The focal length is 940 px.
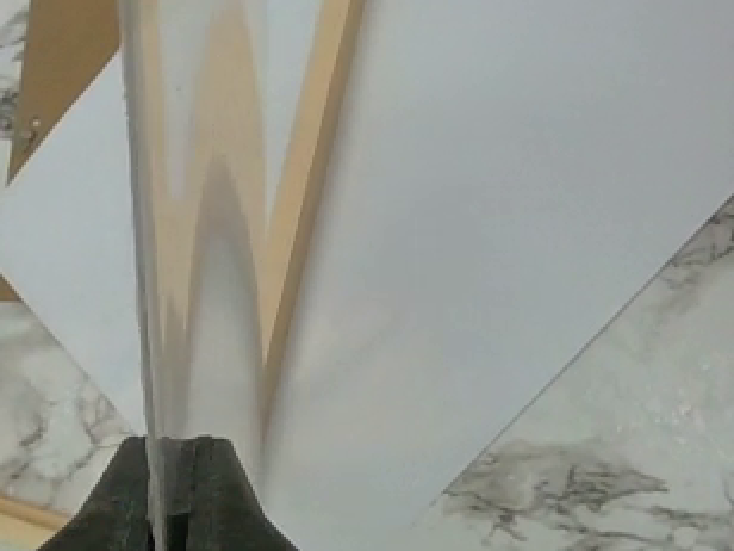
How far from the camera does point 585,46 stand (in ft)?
1.535

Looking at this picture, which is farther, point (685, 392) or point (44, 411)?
point (44, 411)

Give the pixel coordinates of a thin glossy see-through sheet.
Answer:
(196, 115)

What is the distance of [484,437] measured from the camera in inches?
17.02

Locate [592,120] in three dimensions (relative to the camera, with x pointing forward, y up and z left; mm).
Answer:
(458, 71, -102)

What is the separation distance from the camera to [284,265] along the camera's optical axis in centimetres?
46.1

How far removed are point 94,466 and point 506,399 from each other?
0.214 m

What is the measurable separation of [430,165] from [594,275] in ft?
0.308

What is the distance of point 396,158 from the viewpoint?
475 mm

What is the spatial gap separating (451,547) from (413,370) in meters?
0.082

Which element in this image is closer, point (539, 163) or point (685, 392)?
point (685, 392)

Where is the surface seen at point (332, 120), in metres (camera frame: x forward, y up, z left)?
(0.485, 0.078, 0.019)

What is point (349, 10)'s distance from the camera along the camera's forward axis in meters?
0.487

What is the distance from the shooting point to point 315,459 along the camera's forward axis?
44.7 cm

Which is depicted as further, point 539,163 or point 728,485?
point 539,163

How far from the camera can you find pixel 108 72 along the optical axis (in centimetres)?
53.0

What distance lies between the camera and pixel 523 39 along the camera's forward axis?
1.560 ft

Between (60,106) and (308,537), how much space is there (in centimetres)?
28.5
